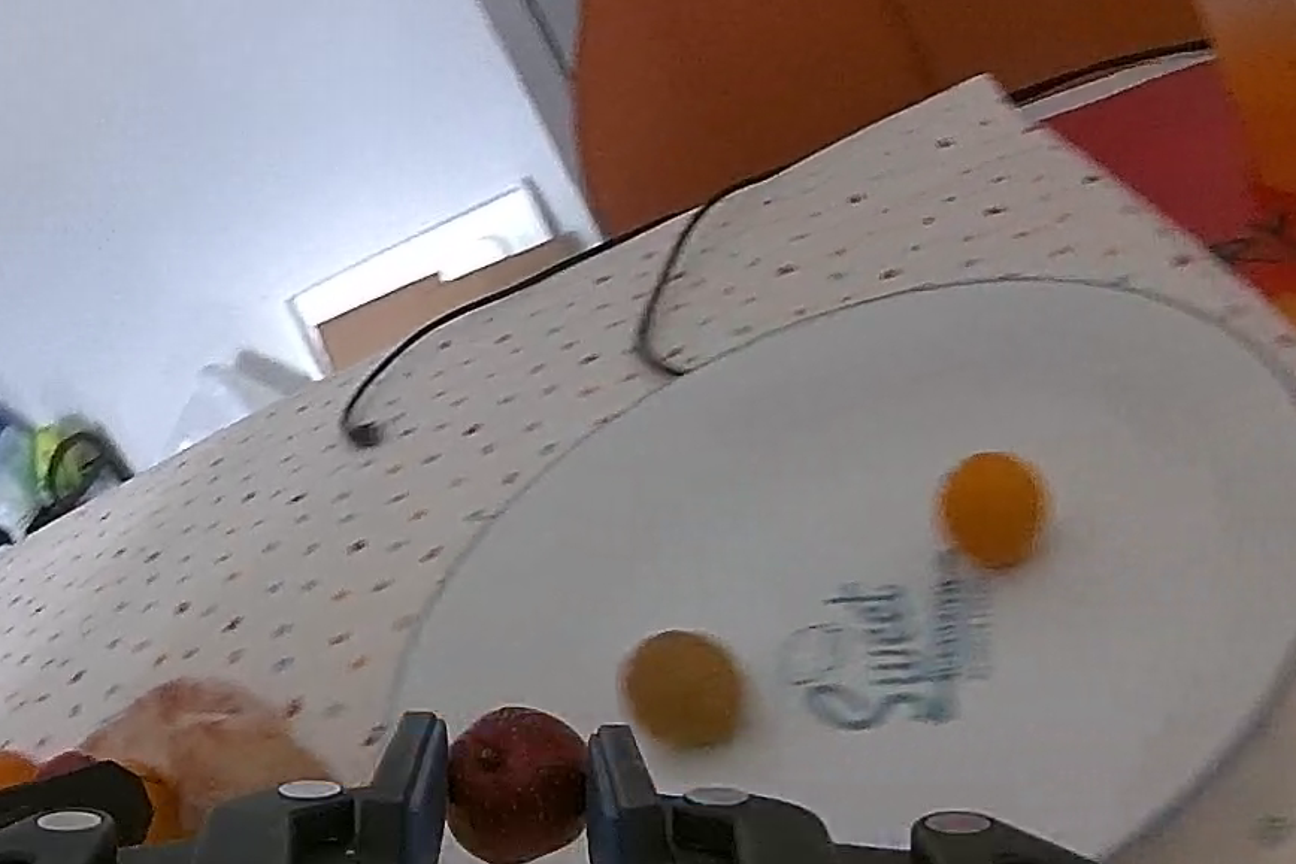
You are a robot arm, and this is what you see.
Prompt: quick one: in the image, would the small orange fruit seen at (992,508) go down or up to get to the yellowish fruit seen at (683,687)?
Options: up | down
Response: down

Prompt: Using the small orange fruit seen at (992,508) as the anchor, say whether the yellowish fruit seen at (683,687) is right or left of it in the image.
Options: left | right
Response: left

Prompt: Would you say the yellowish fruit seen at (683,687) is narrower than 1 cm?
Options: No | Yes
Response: No

